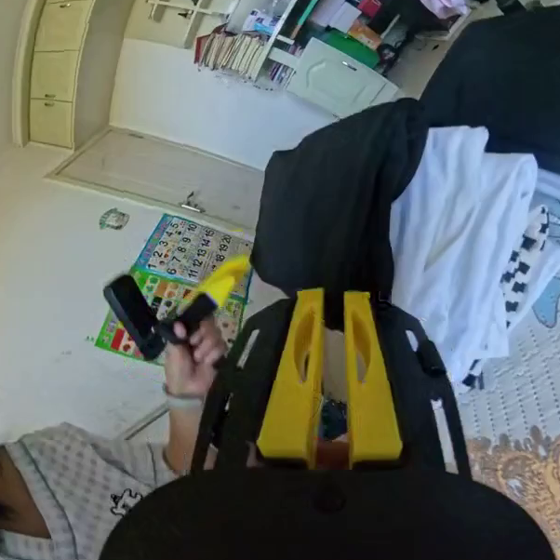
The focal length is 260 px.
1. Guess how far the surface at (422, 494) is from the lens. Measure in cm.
Estimated at 3.6 centimeters.
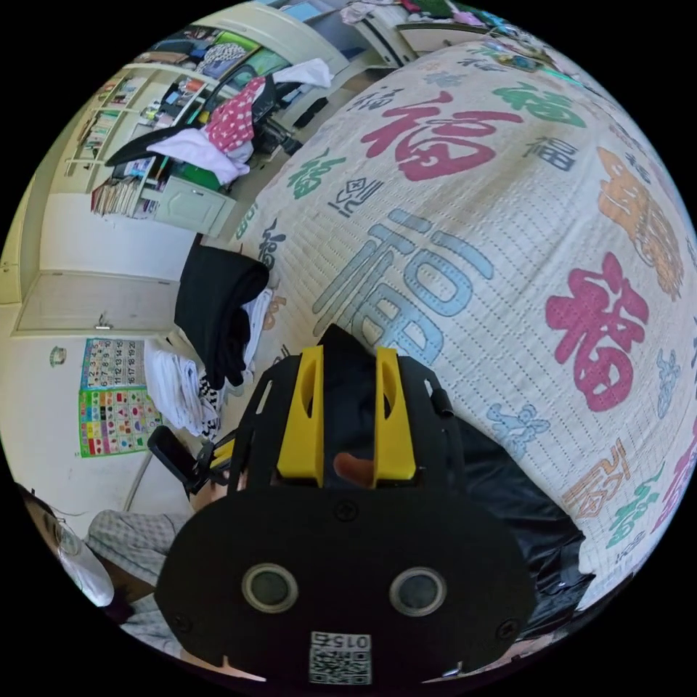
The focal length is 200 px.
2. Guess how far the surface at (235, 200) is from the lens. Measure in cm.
Estimated at 136.4 centimeters.
